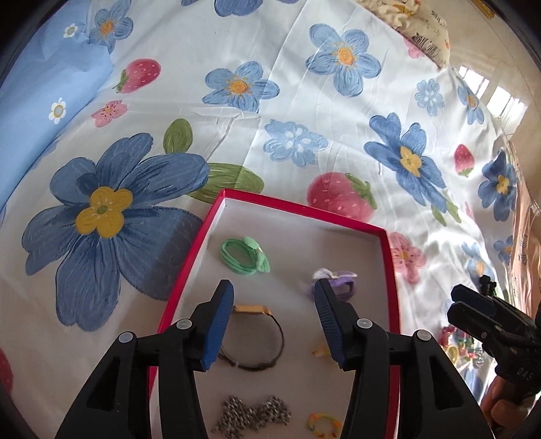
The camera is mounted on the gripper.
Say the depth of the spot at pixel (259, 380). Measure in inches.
5.7
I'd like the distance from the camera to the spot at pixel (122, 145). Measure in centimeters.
24.1
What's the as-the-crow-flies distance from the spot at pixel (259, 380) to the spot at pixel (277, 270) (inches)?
4.4
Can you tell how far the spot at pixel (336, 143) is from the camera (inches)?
13.9
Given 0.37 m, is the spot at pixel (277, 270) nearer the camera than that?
yes
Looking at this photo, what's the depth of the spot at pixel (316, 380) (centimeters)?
15.0
